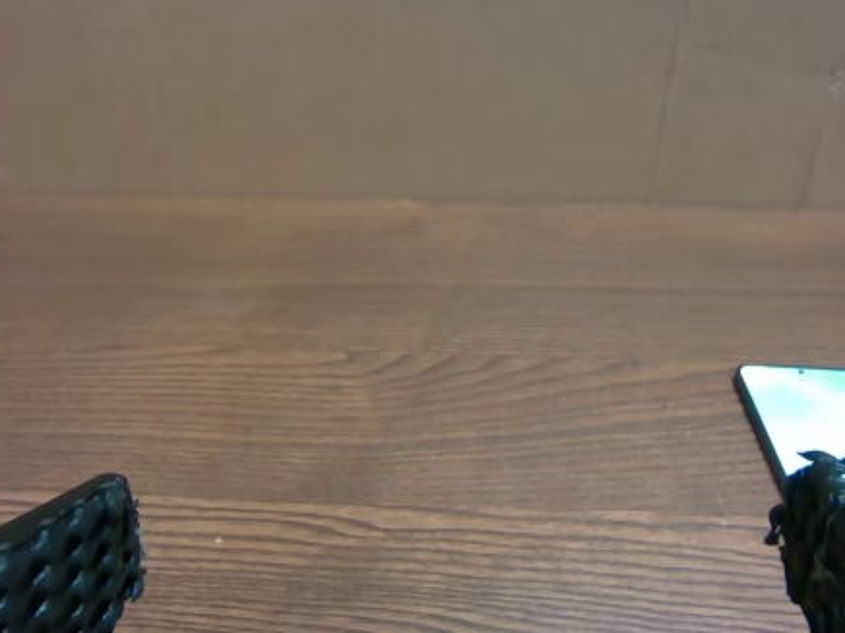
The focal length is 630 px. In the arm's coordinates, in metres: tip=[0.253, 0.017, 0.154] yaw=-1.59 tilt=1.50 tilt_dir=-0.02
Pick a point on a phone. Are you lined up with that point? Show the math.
Phone: at (818, 409)
Going straight down, the gripper lands: below the picture
Gap right in the picture ≈ 0.209 m
Gap up in the picture ≈ 0.199 m
Picture right, in the arm's axes = (cos(yaw), sin(yaw)) = (cos(-1.59), sin(-1.59)) = (-0.019, -1.000)
Picture up, in the arm's axes = (-sin(yaw), cos(yaw)) = (1.000, -0.019)
Move = gap right × picture right + gap up × picture up = 0.209 × (-0.019, -1.000) + 0.199 × (1.000, -0.019) = (0.195, -0.213) m
New position = tip + move = (0.253, 0.017) + (0.195, -0.213) = (0.448, -0.196) m
Distance to move = √(0.195² + (-0.213)²) = 0.289 m
Lined up (within 0.02 m)? 0.289 ≥ 0.02, so no
